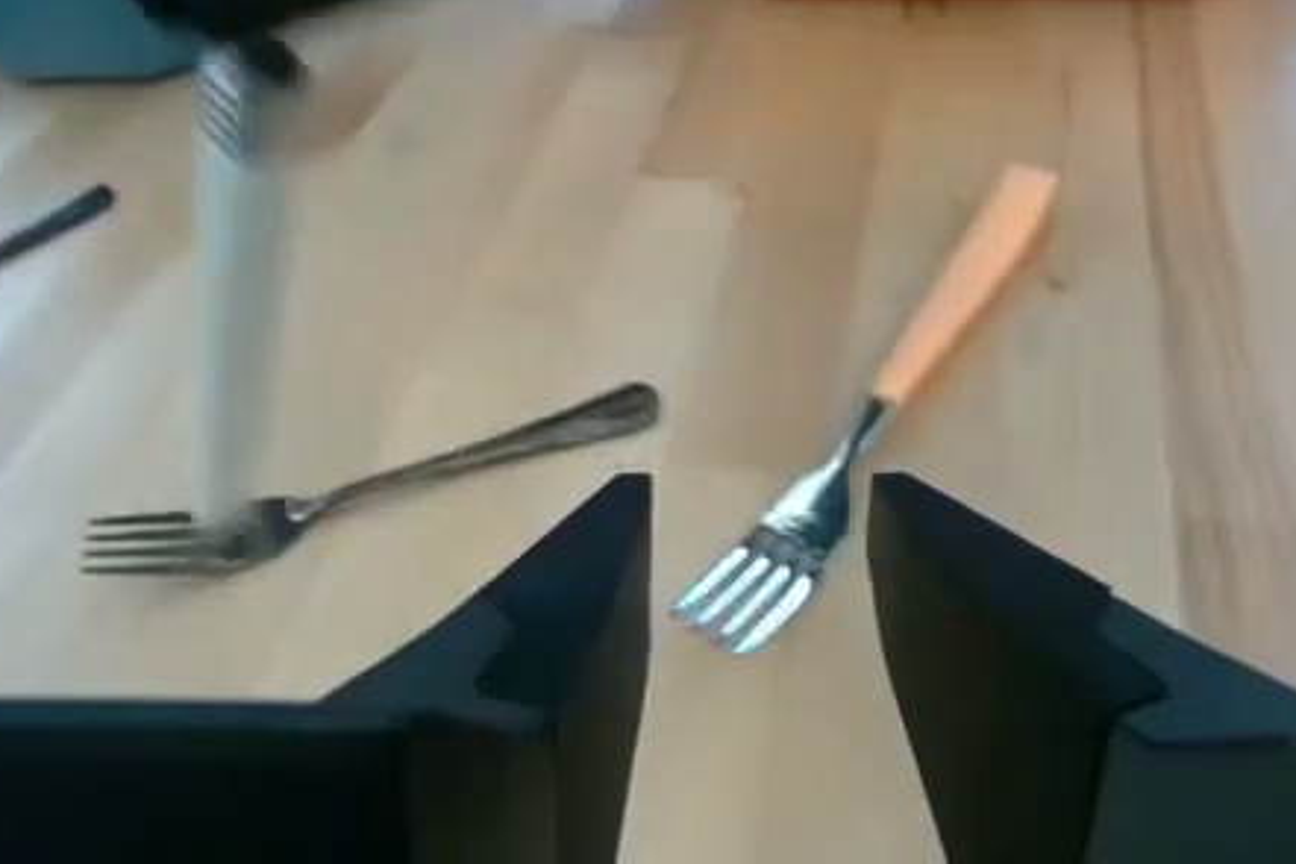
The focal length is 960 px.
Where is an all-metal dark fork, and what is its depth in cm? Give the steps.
Location: (154, 542)
Edge pixels: (82, 566), (655, 422)
Size in pixels = sqrt((655 - 82)**2 + (566 - 422)**2) = 591 px
True size ~ 18.4 cm
Distance = focal length * true size / size in pixels = 960 * 18.4 / 591 = 29.9 cm
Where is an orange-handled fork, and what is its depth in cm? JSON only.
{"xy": [750, 595], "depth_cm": 25.4}
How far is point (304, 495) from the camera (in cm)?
30.0
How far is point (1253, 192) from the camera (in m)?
0.323
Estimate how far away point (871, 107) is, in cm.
38.6
